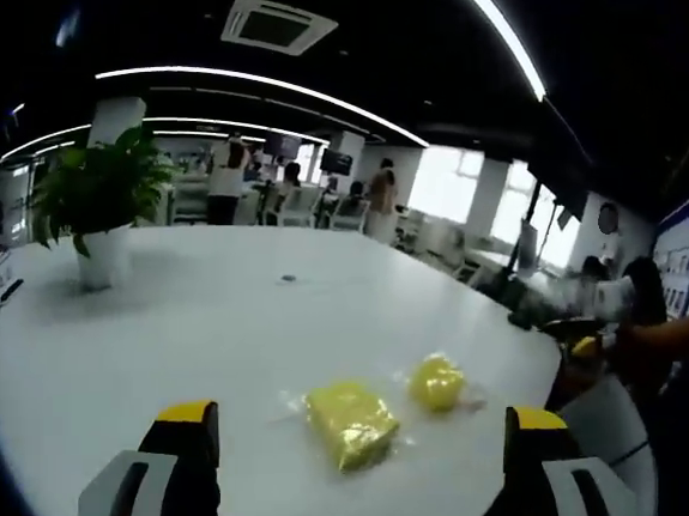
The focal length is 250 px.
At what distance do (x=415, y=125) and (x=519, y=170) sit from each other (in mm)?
2251

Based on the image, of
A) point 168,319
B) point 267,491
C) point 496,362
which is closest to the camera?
point 267,491

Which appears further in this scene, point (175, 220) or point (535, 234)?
point (175, 220)

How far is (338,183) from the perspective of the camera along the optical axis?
406.9 centimetres

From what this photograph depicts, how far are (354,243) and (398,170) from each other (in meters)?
5.485

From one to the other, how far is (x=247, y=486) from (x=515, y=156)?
17.736 ft

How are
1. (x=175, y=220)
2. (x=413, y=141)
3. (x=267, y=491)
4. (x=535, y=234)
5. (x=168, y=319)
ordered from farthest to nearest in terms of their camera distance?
(x=413, y=141)
(x=175, y=220)
(x=535, y=234)
(x=168, y=319)
(x=267, y=491)

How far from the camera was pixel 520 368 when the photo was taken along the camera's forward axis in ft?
1.374

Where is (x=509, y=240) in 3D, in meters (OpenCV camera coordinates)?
(3.016, -0.417, 3.961)

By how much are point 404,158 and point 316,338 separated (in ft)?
20.651

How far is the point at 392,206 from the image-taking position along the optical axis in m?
3.884

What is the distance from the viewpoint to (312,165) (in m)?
6.643

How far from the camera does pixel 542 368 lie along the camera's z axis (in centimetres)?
42.7

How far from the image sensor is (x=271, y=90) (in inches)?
156.70

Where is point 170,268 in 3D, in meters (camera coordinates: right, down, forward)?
(-0.426, 0.012, 0.515)

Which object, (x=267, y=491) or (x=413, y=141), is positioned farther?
(x=413, y=141)

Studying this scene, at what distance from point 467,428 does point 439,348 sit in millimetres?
200

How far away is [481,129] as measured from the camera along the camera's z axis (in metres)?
3.586

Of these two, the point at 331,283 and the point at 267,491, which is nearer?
the point at 267,491

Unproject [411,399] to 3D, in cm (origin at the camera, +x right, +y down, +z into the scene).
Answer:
(9.2, 19.6, 30.6)

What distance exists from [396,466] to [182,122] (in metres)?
7.212

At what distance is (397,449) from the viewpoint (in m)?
0.220

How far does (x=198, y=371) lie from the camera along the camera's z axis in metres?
0.266
